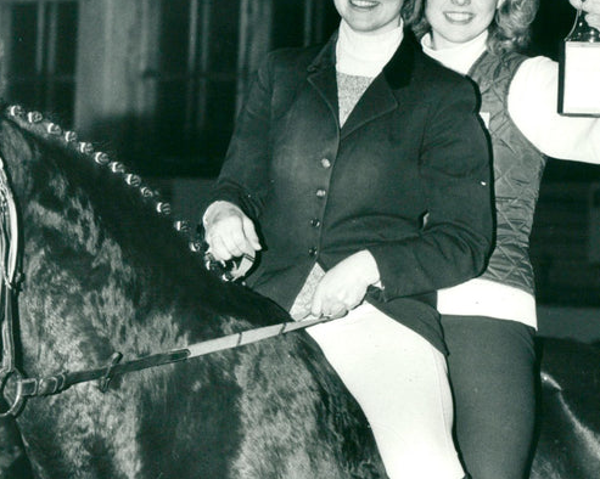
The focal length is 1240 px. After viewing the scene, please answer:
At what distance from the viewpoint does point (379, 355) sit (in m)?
2.79

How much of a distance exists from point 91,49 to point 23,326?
5480 millimetres

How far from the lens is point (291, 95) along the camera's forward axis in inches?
116

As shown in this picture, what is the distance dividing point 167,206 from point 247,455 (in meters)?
0.60

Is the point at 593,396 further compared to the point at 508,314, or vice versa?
the point at 593,396

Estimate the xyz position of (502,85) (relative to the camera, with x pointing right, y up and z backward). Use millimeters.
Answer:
(513, 391, -3141)

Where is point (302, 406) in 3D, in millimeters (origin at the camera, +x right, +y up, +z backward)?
(5, -364, -2713)

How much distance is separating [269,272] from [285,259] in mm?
64

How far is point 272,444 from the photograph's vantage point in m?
2.64

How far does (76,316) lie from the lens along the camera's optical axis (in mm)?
2548

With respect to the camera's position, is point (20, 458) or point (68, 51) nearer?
point (20, 458)

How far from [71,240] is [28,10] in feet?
19.0

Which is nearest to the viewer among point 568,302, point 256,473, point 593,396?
point 256,473

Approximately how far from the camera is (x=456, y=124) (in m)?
2.78

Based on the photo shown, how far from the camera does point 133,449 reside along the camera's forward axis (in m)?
2.57

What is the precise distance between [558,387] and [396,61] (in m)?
1.24

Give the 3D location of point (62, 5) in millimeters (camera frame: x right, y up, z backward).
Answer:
(-1538, 1518, -7940)

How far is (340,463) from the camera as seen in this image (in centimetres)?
275

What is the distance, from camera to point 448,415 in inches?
110

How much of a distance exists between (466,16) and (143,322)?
1.25 meters

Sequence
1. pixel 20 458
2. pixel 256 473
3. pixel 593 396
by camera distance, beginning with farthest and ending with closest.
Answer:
pixel 20 458, pixel 593 396, pixel 256 473

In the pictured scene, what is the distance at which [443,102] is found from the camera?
281cm
